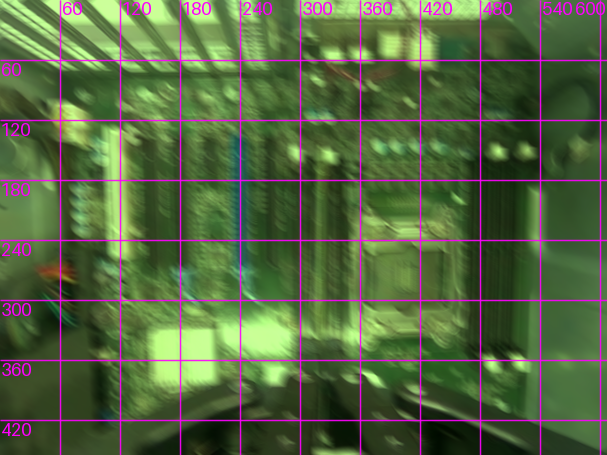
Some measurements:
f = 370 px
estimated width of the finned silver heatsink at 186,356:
4.6 cm.
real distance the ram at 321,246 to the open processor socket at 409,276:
6.8 cm.
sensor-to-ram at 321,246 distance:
26.3 cm.
